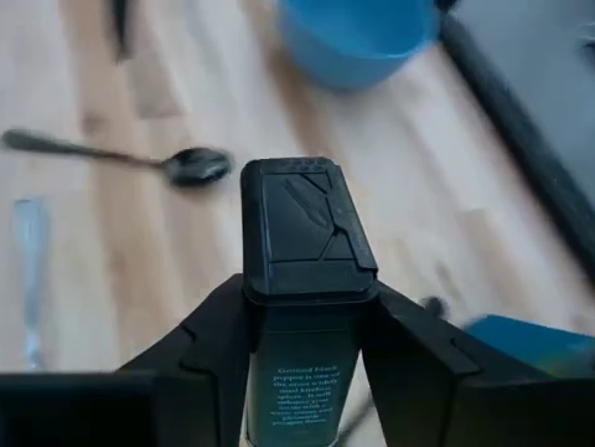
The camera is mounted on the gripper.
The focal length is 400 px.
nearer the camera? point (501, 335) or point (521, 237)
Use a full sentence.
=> Comparing point (501, 335) with point (521, 237), the nearer to the camera is point (501, 335).
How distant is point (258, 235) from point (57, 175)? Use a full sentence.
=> The direct distance between point (57, 175) and point (258, 235) works out to 10.0 in.
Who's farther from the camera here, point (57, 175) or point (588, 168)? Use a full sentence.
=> Ranking point (57, 175) and point (588, 168) by depth, the farther comes out as point (588, 168).
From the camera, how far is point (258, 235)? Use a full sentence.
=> In camera coordinates, point (258, 235) has a depth of 4.0 in.
